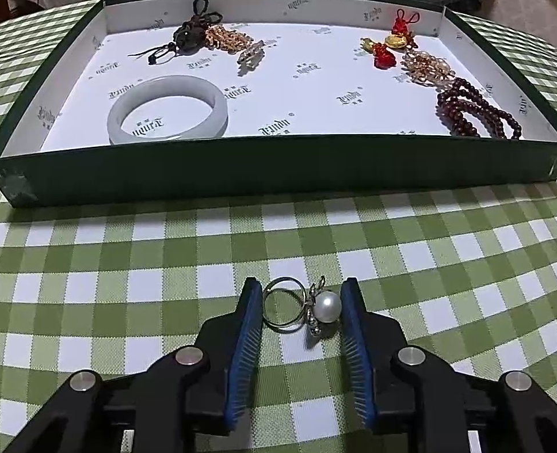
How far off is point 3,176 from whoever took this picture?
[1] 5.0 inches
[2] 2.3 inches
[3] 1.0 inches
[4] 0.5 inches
[1]

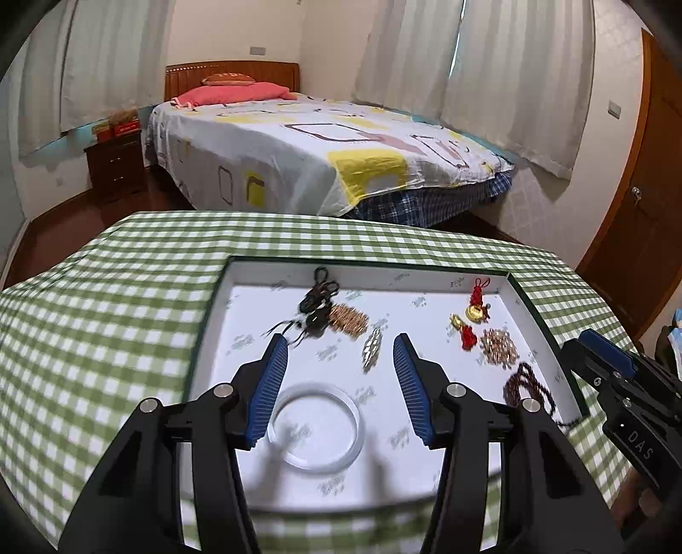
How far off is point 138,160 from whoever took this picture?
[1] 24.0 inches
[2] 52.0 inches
[2]

